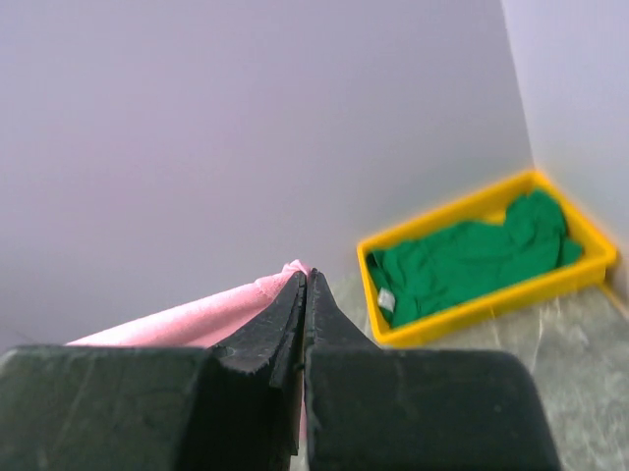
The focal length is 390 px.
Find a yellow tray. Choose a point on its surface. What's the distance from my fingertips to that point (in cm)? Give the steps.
Where the fingertips would meet: pixel (308, 281), depth ≈ 14.9 cm
Yellow tray: pixel (472, 309), depth ≈ 58.2 cm
Forward = object depth - fingertip depth = 58.2 - 14.9 = 43.3 cm
Right of the fingertips ≈ 23.2 cm
Down from the fingertips ≈ 9.6 cm
Total distance = √(forward² + right² + down²) = √(43.3² + 23.2² + 9.6²) = 50.1 cm
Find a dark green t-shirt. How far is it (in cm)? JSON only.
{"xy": [462, 255], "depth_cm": 72.2}
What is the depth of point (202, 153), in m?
0.669
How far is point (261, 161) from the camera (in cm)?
68.5
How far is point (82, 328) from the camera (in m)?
0.917
